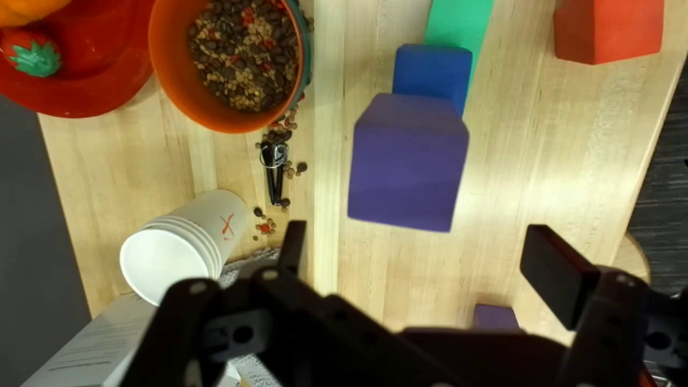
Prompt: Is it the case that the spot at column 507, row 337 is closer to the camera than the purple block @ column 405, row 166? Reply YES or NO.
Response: YES

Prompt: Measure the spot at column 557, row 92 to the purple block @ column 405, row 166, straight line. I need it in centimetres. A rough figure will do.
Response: roughly 25 centimetres

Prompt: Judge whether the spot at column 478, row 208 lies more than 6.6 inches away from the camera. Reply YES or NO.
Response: YES

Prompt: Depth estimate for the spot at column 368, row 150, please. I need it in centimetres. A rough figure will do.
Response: roughly 14 centimetres

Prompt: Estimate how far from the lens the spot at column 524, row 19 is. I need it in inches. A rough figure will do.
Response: roughly 12 inches

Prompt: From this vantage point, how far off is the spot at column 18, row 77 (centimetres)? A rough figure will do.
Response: roughly 39 centimetres

